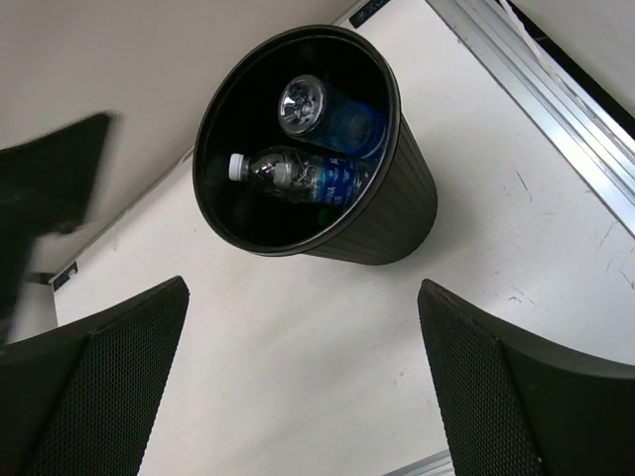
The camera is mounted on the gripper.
The approach depth from the fingertips to the blue-labelled bottle at x=337, y=119 is about ten inches.
Horizontally, the blue-labelled bottle at x=337, y=119 is offset from the gripper to the right.
To line the gripper up with the white cap at x=236, y=167, it needs to move four inches left.
Depth-wise, along the approach, the white cap at x=236, y=167 lies in front of the fingers by eleven inches.
